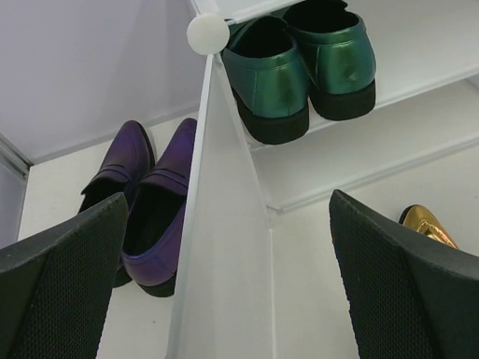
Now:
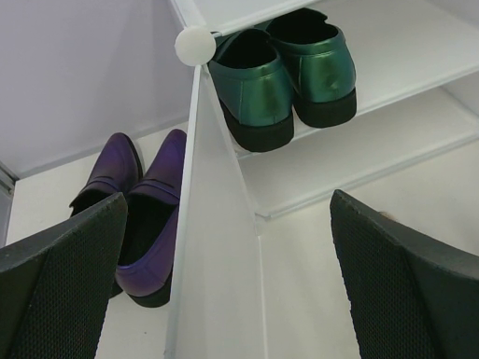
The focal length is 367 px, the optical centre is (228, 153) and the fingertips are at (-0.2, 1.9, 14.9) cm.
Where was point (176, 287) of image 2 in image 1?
[181, 284]
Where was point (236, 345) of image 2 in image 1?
[244, 342]
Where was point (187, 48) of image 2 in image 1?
[199, 36]
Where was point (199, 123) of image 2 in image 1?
[209, 115]
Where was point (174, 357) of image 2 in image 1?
out of view
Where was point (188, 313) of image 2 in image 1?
[193, 310]
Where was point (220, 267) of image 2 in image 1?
[229, 263]
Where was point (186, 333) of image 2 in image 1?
[189, 335]
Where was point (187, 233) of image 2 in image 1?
[193, 228]
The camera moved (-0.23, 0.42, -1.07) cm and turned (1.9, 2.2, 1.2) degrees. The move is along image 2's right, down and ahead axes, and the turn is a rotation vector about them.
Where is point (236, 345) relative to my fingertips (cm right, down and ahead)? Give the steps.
Same point in image 1: (244, 342)
Lens distortion: small
Without the rotation = (244, 342) rotated by (-1.9, -2.2, -1.2) degrees = (234, 357)
Parallax in y = 357 - 345 = 12 px
Pixels from centre = 357 - 153 = 204 px
Depth = (focal length × move down - pixels from centre × move ahead) / parallax = (367 × 0.42 - 204 × (-1.07)) / 12 = (154.14 - (-218.28)) / 12 = 372.42 / 12 = 31.0 cm
Right of the camera ≈ 0.7 cm
Down from the camera ≈ 16.4 cm
Offset = (right, down, depth) - fingertips = (0.7, 16.4, 31.0) - (-0.2, 1.9, 14.9) = (0.9, 14.5, 16.1) cm
If I closed now, would that point be between the fingertips? no
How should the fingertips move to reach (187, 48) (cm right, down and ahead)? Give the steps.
Same point in image 1: (199, 36)
Lens distortion: small
Without the rotation = (199, 36) rotated by (-1.9, -2.2, -1.2) degrees = (183, 50)
Parallax in x = 183 - 187 = -4 px, too small to triangulate
Estimated depth ≈ 32.9 cm
Right of the camera ≈ -3.8 cm
Down from the camera ≈ -9.5 cm
Offset = (right, down, depth) - fingertips = (-3.8, -9.5, 32.9) - (-0.2, 1.9, 14.9) = (-3.6, -11.4, 18.0) cm
If I closed now, would that point be between the fingertips? no
